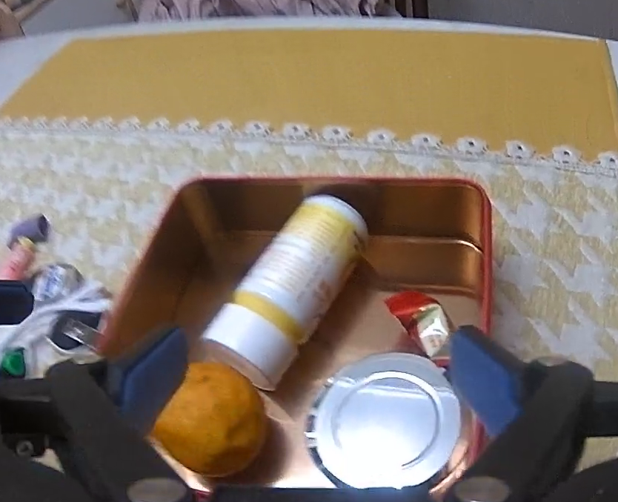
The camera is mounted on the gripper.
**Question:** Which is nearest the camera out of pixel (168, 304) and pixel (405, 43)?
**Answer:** Closer: pixel (168, 304)

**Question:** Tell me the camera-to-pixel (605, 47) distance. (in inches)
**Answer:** About 17.0 inches from the camera.

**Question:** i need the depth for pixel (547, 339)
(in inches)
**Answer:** Its depth is about 11.0 inches.

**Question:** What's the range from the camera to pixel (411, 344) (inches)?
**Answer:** It's roughly 11.6 inches from the lens.

